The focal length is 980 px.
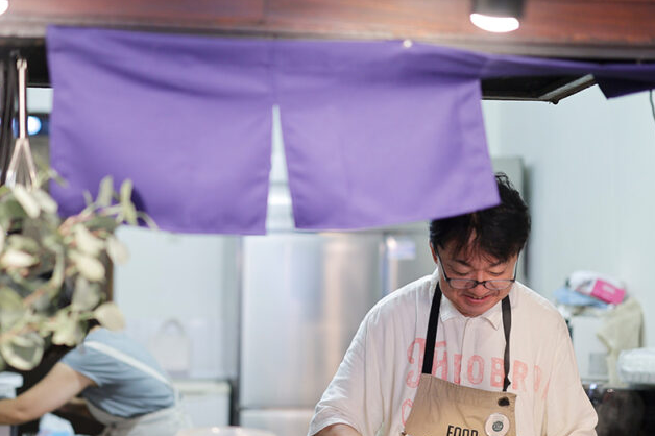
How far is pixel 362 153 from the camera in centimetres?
257

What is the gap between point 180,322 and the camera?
6658 millimetres

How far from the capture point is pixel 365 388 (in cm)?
323

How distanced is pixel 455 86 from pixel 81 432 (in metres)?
4.16

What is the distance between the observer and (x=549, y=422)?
3200 mm

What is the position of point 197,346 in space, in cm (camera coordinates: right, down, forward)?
(-90, 89, 669)

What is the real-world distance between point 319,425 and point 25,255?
140 centimetres

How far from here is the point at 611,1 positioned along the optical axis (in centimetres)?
276

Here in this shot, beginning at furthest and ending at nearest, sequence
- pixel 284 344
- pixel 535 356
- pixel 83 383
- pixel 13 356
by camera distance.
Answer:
pixel 284 344 → pixel 83 383 → pixel 535 356 → pixel 13 356

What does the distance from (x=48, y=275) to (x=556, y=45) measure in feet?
5.29

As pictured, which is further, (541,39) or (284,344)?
(284,344)

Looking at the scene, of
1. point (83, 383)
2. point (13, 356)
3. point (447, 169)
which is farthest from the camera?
point (83, 383)

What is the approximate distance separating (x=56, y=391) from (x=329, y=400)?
158cm

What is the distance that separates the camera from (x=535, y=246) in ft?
21.7

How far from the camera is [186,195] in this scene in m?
2.50

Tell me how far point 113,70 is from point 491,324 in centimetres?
151

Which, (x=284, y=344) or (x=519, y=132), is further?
(x=519, y=132)

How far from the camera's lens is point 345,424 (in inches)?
123

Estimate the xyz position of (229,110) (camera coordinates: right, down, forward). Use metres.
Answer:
(-0.25, -0.28, 2.55)

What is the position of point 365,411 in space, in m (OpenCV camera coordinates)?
(0.13, 0.64, 3.22)

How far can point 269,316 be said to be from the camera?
5.74 meters

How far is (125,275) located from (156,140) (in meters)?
4.37

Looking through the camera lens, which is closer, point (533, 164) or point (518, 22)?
point (518, 22)
